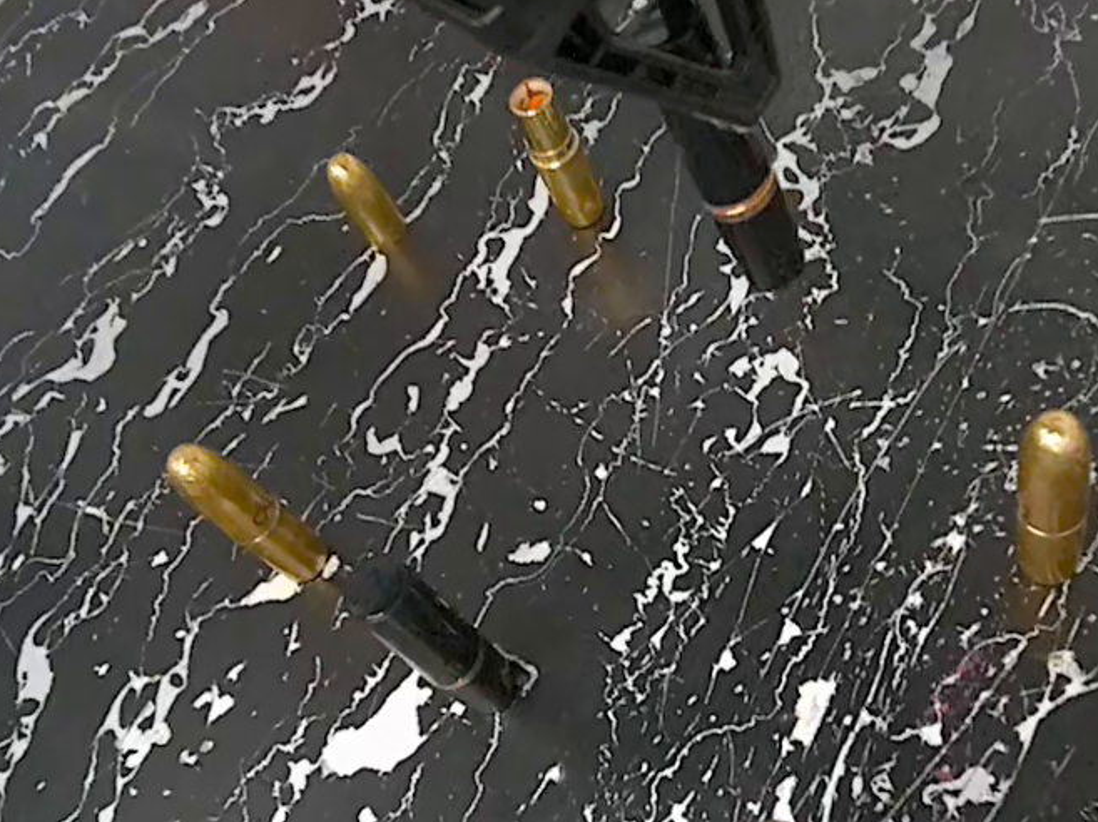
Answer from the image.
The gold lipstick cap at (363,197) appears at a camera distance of 456 millimeters.
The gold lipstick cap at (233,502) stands 69 millimeters high.
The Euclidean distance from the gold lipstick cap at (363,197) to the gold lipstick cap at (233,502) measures 147 millimeters.
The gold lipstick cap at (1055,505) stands 70 millimeters high.
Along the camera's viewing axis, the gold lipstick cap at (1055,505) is 300 millimeters out.
